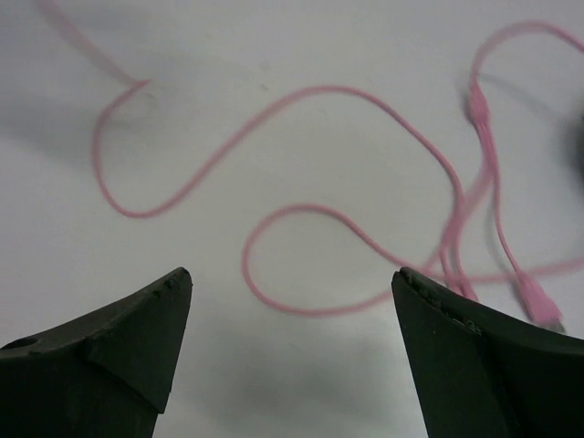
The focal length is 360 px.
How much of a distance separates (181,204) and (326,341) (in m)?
0.175

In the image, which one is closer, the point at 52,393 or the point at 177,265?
the point at 52,393

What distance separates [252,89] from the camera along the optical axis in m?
0.359

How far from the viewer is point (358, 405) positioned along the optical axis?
250 mm

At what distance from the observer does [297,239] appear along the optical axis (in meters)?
0.298

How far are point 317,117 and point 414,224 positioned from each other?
134mm

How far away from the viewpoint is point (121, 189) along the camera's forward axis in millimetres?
341

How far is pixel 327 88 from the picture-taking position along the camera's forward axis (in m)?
0.346

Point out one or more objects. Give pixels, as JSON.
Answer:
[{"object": "cable", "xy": [305, 207]}]

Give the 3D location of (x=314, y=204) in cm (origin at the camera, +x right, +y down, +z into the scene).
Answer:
(1.5, -1.4, 30.6)

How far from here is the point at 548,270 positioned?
261 mm

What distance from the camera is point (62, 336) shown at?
0.080 metres

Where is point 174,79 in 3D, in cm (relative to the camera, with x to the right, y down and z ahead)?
(-12.9, -15.0, 37.8)

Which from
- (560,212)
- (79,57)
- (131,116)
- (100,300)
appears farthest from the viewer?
(79,57)

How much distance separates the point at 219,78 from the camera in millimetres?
370

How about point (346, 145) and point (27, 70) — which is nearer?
point (346, 145)

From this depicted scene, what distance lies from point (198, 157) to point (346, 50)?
0.596 feet

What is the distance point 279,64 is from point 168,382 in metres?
0.326
